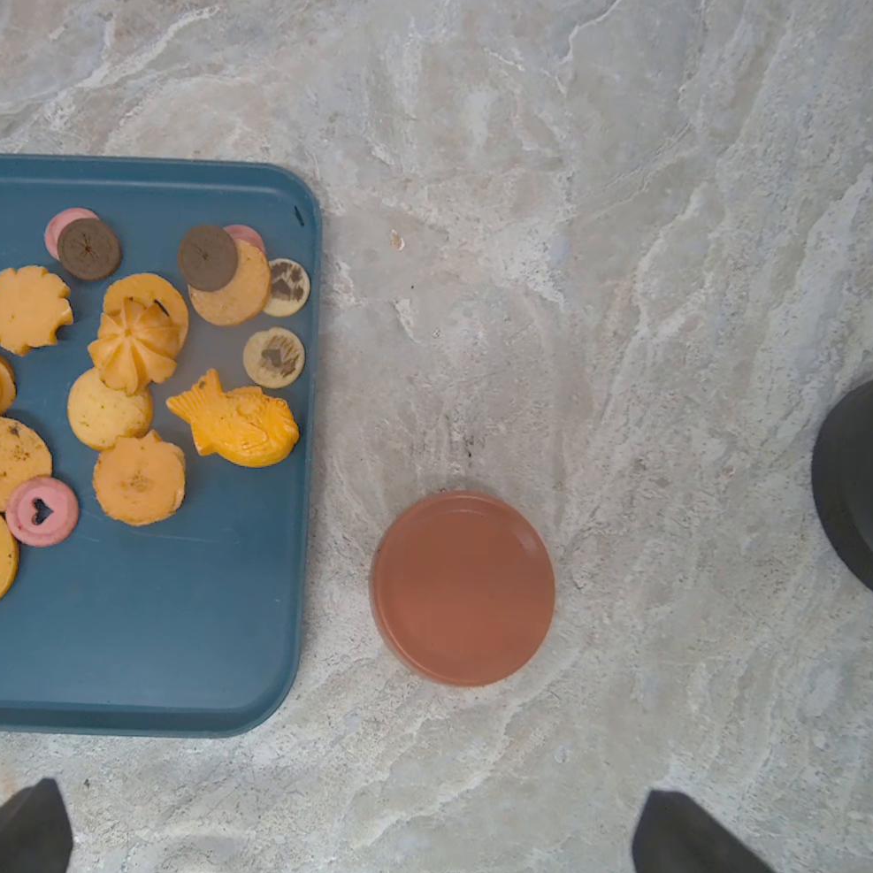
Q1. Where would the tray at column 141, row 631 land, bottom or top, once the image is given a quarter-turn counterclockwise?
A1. Bottom.

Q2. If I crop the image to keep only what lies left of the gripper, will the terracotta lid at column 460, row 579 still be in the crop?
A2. No.

